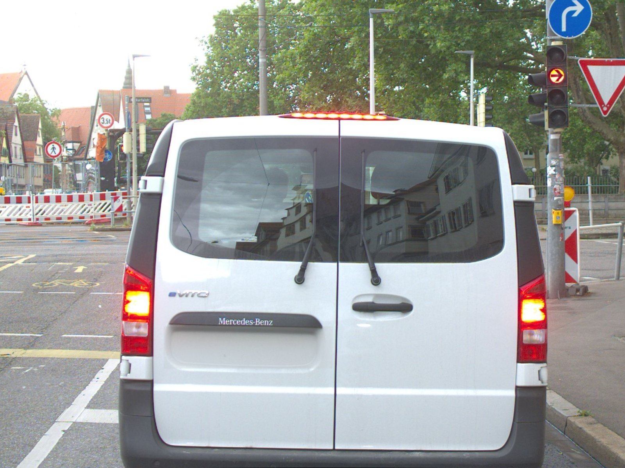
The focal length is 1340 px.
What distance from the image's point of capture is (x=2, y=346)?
41.3 feet

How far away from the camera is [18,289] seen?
18.7 meters

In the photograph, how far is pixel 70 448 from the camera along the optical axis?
26.2 ft

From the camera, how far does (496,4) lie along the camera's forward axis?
138ft

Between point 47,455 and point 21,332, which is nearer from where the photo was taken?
point 47,455

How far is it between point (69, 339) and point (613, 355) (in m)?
5.25

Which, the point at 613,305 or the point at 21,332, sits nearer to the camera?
the point at 21,332

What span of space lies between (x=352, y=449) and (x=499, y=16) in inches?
1501

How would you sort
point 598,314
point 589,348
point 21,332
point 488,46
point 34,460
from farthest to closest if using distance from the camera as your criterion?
point 488,46 → point 598,314 → point 21,332 → point 589,348 → point 34,460

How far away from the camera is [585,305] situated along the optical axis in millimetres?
16907

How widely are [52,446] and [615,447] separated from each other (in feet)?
11.0

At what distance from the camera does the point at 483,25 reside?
44641 millimetres

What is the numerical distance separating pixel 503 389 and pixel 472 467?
342 mm

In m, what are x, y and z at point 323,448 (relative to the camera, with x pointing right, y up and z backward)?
(0.04, -0.87, -5.44)

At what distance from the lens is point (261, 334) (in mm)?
5431

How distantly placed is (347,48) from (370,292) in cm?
4427

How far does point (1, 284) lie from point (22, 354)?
7552mm

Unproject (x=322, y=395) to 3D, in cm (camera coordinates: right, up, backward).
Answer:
(4, -66, -546)

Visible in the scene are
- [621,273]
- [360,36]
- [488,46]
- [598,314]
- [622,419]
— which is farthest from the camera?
[360,36]

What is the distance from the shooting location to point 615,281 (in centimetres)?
2118

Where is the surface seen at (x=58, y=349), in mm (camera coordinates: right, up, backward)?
(-2354, -1065, -12417)

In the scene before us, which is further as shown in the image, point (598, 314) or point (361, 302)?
point (598, 314)

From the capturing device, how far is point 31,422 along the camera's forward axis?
29.0 feet
